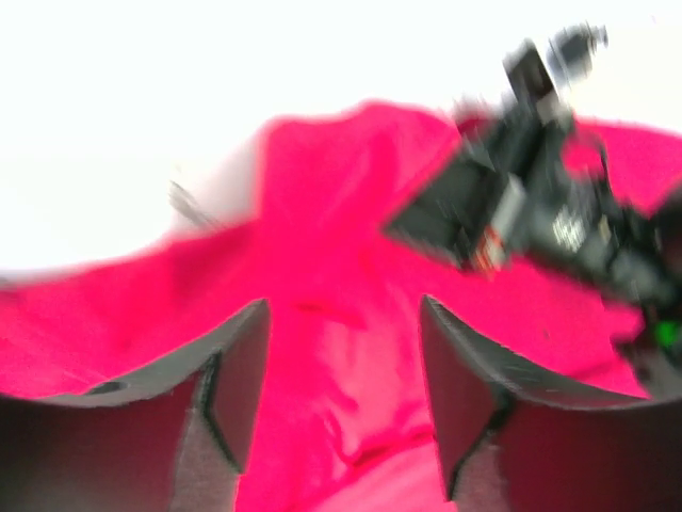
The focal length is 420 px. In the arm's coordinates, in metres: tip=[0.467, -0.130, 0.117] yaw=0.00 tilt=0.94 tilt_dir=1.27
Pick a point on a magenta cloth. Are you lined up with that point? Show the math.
Magenta cloth: pixel (344, 440)
Where the gripper would land if it went straight down: (280, 290)
Offset right in the image: about 0.043 m
Offset up in the image: about -0.098 m
Image right, in the arm's axes = (cos(yaw), sin(yaw)) = (cos(0.00), sin(0.00)) = (1.000, 0.000)
Image up, in the arm's axes = (-sin(yaw), cos(yaw)) = (0.000, 1.000)
Move = offset right * image right + offset up * image up = 0.043 * (1.000, 0.000) + (-0.098) * (0.000, 1.000) = (0.043, -0.098) m
Target = tip + move = (0.467, -0.130) + (0.043, -0.098) = (0.510, -0.228) m
Distance to move = sqrt(0.043^2 + (-0.098)^2) = 0.107 m
Lined up (within 0.02 m)? 0.107 >= 0.02, so no
